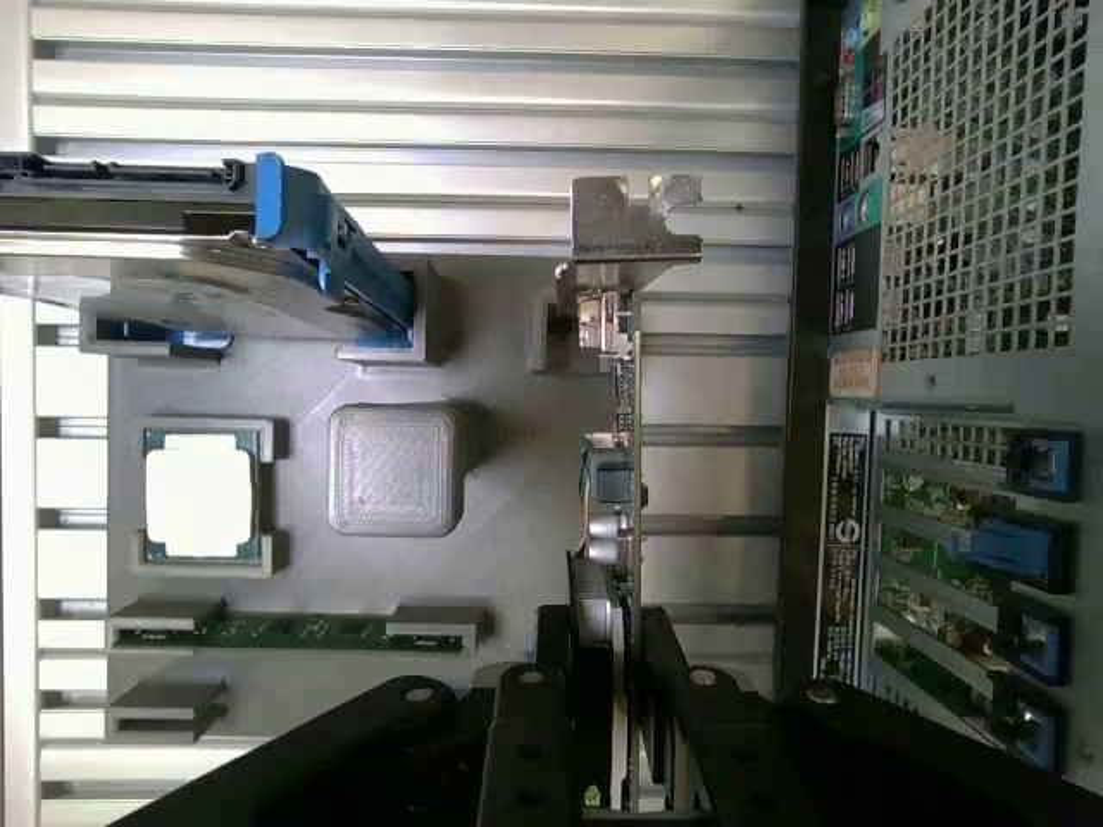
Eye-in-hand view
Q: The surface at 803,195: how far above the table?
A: Approximately 1.7 centimetres.
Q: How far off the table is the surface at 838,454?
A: Approximately 1.7 centimetres.
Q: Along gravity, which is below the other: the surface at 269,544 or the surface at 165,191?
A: The surface at 269,544.
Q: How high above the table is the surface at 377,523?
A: Approximately 14.6 centimetres.
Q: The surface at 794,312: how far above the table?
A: Approximately 1.5 centimetres.
